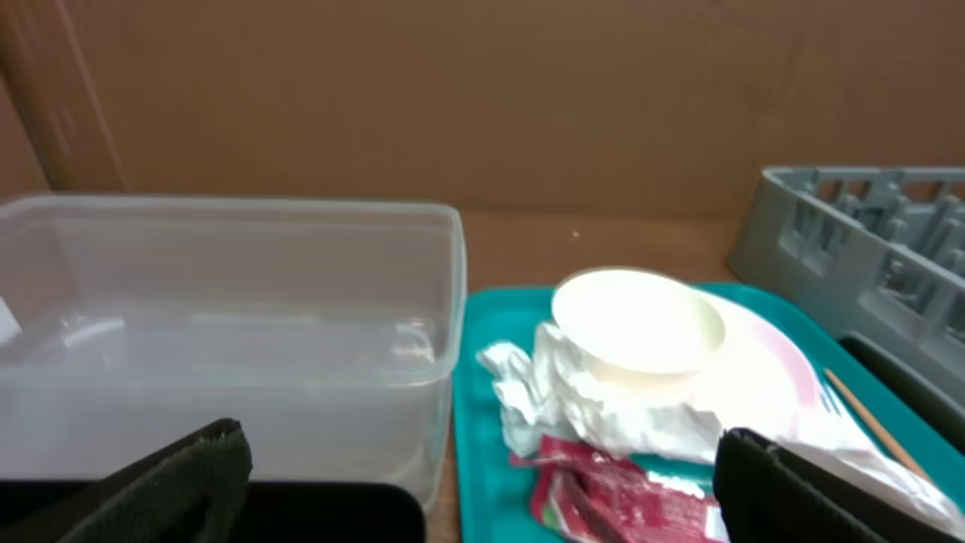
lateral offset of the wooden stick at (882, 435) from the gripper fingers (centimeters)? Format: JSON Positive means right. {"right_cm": 26.0}
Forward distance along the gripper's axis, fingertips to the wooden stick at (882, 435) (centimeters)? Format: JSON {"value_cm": 16.7}
